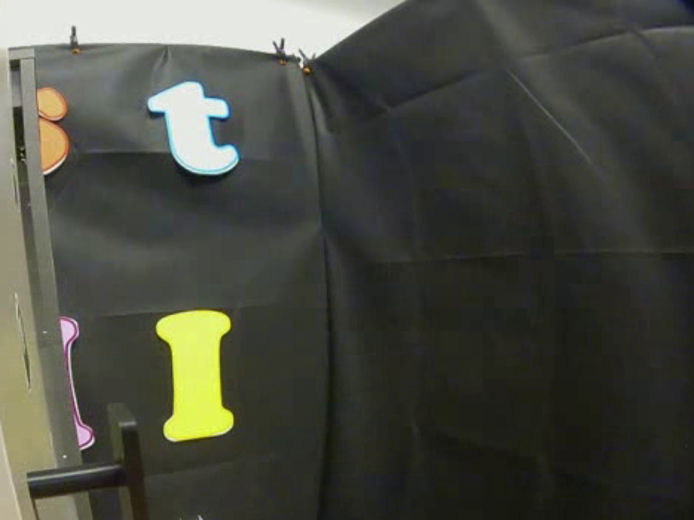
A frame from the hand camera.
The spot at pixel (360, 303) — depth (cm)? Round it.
120 cm
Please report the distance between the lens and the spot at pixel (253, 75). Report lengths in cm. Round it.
125 cm
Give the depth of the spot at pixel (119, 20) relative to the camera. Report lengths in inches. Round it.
43 in
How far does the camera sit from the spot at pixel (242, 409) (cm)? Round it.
108 cm
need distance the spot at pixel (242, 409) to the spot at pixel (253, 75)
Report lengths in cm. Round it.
100 cm
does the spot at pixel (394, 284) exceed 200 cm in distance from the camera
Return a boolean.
false
